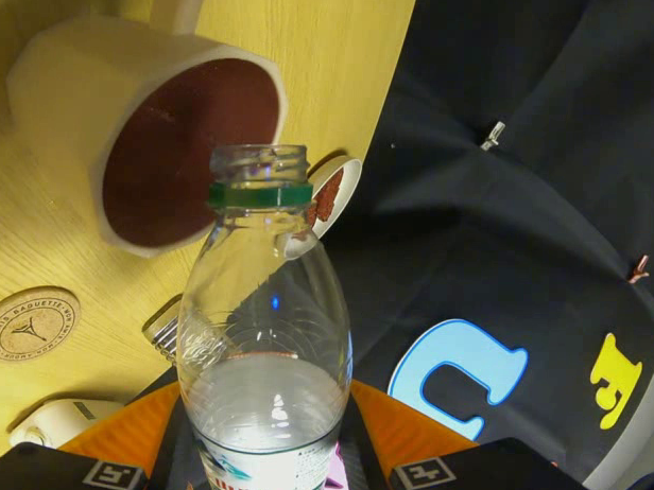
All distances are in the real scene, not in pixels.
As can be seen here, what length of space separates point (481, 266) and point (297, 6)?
30.46 inches

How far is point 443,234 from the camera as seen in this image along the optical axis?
84.1cm

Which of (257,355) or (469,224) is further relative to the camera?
(469,224)

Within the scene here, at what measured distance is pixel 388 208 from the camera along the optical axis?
2.808ft

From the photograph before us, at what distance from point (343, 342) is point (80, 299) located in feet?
0.797

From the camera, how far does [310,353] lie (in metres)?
0.091

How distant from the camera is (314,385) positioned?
0.302 feet

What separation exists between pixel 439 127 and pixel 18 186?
1007 mm

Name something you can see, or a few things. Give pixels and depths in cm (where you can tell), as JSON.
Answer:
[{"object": "green neck ring", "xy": [260, 195]}, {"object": "round cork coaster", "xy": [28, 322], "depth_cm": 18.0}]

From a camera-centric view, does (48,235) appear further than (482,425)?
No

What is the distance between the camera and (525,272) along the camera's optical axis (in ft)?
2.713

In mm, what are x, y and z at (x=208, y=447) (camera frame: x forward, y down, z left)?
(90, 76, 35)

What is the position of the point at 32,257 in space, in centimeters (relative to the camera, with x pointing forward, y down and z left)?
(16.2, 1.0, 18.4)

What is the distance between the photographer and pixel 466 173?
0.923m

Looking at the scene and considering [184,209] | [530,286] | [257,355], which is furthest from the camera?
[530,286]

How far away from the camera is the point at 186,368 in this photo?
3.58 inches

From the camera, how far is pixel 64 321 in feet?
0.729

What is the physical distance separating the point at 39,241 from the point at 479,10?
1028mm
